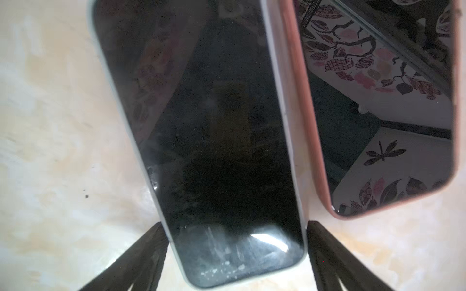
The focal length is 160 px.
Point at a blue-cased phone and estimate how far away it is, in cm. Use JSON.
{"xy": [214, 125], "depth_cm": 7.5}
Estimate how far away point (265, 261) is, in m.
0.091
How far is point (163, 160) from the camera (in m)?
0.077
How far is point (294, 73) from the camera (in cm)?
7.9
